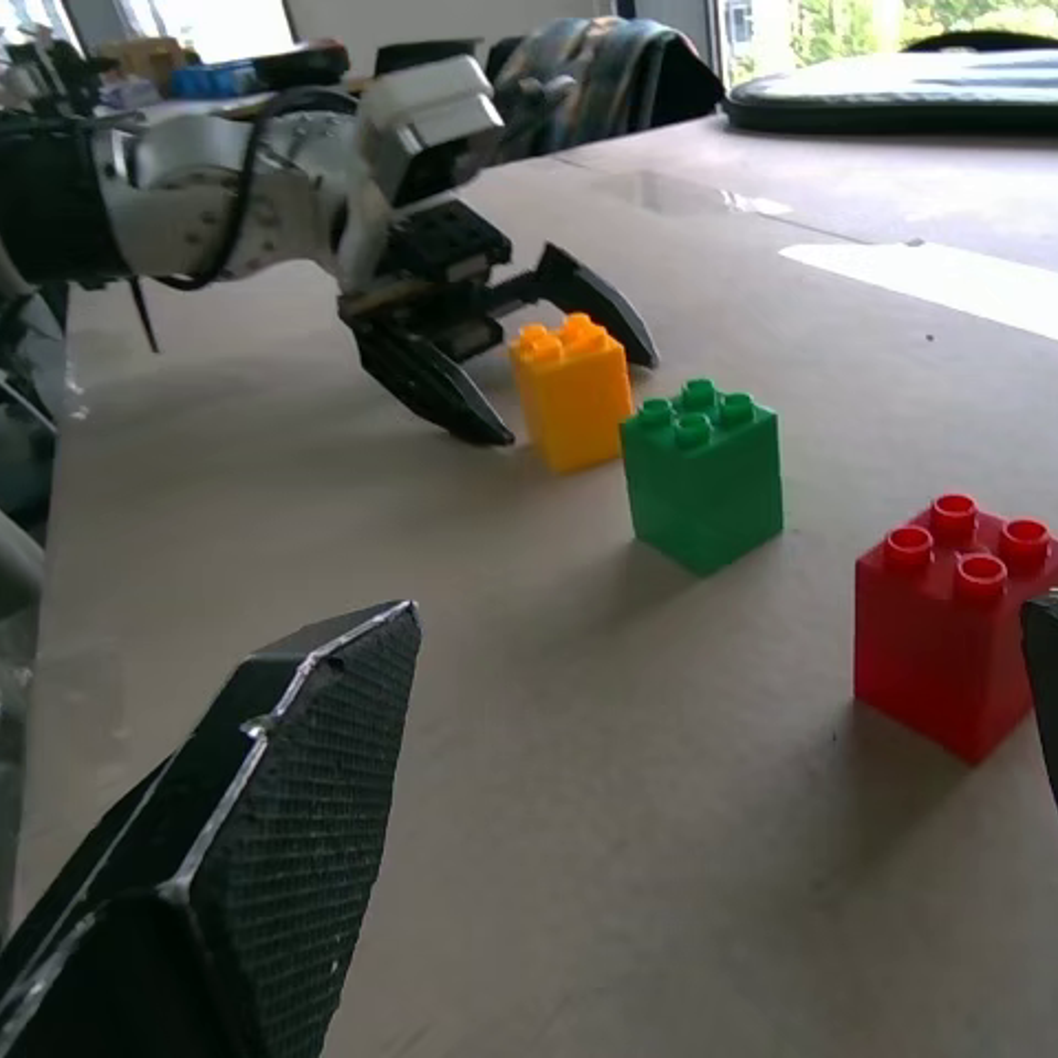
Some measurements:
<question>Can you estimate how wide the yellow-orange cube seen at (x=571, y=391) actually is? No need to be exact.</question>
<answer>Somewhere near 4 centimetres.</answer>
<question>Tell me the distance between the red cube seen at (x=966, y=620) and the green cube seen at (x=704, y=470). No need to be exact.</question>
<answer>Best guess: 8 centimetres.</answer>
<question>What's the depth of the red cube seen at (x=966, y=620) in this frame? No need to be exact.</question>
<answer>I'd say 15 centimetres.</answer>
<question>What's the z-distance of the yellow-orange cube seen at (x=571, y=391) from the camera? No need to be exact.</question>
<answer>Its depth is about 27 centimetres.</answer>
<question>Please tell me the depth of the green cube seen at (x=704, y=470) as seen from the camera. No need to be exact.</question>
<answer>Maybe 22 centimetres.</answer>
